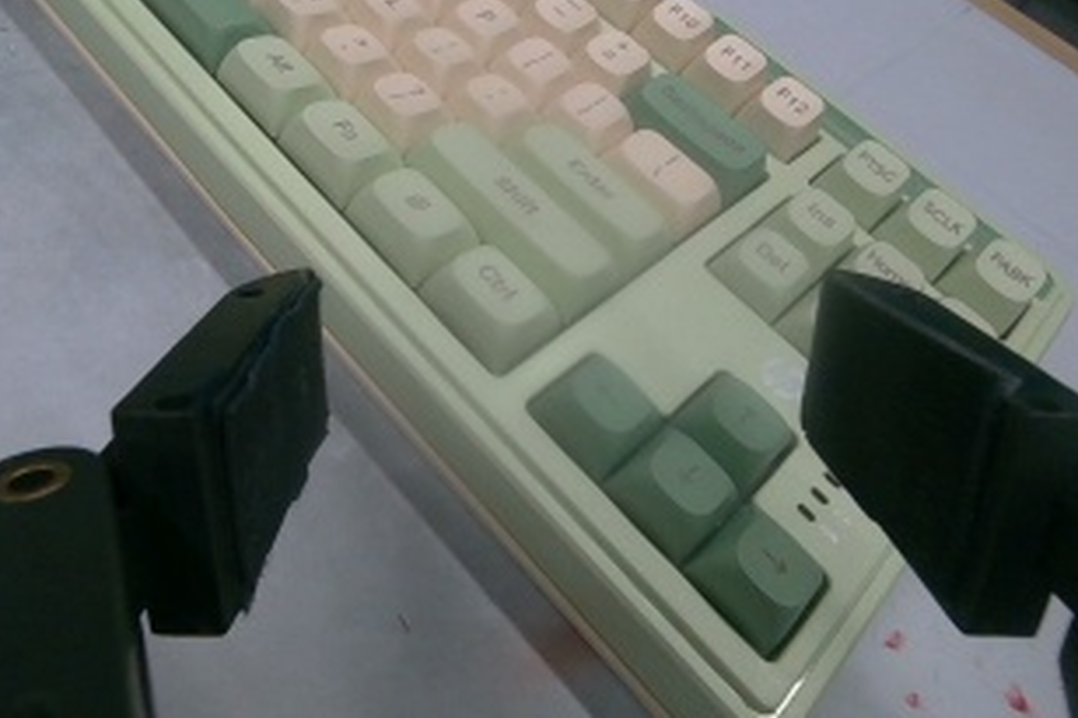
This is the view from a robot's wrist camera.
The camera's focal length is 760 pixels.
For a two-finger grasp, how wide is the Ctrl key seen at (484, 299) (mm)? 23
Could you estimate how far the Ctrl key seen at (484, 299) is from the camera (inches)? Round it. 6
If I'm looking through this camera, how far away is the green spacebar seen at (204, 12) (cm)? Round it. 17
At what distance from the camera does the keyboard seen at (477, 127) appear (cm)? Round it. 17
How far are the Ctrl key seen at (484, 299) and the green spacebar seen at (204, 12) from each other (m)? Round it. 0.09
